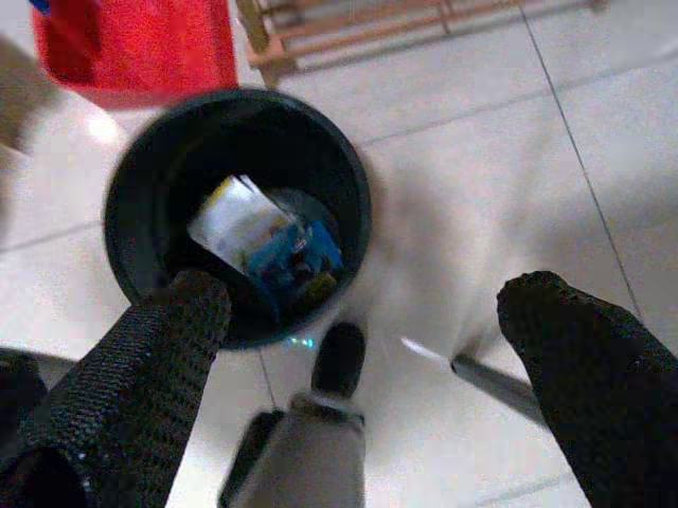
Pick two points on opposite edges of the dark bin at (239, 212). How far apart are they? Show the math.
Real span ≈ 25.8 cm
Edge pixels: (124, 157), (357, 269)
Apparent span = √((357 - 124)² + (269 - 157)²) = 259 px
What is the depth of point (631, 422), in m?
0.063
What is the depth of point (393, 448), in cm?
62.4
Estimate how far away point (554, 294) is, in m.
0.083
